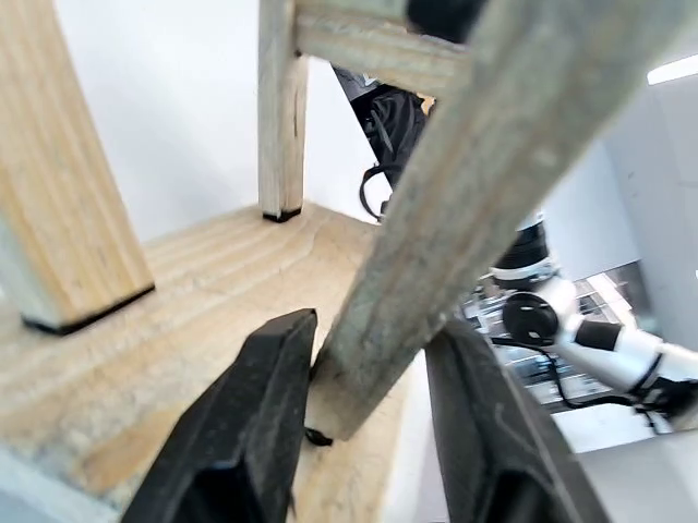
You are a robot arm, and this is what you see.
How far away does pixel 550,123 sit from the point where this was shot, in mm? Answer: The depth is 56 mm.
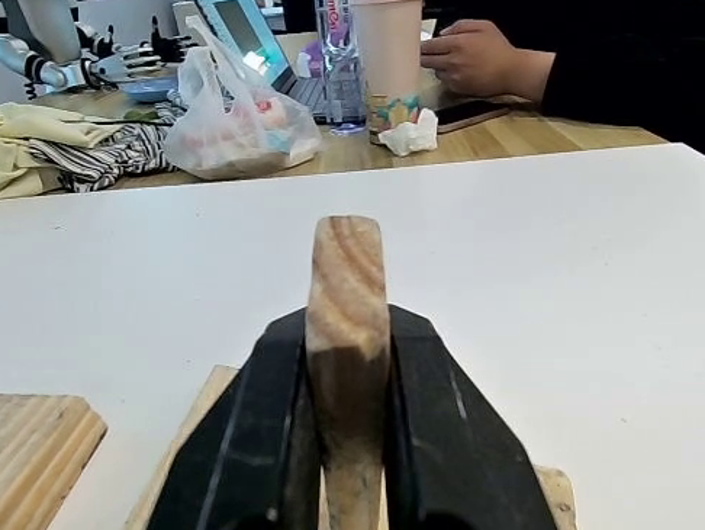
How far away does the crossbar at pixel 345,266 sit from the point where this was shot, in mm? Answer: The depth is 77 mm.
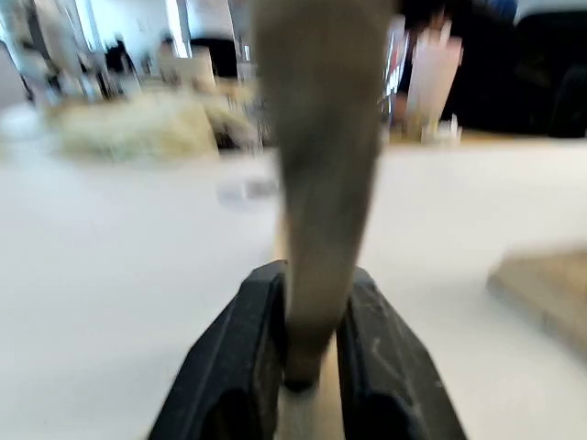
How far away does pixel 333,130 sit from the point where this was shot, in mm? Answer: The depth is 42 mm.
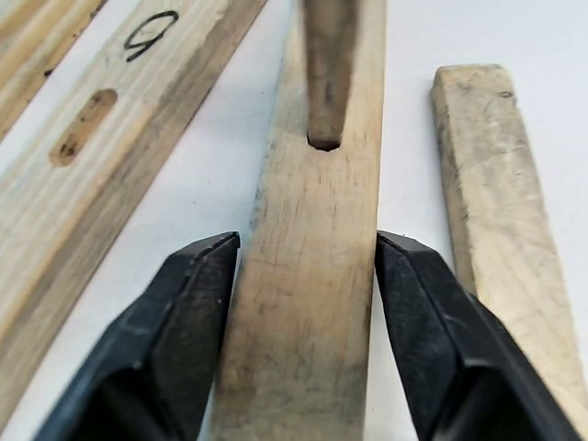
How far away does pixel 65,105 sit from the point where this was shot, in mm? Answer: The depth is 127 mm.
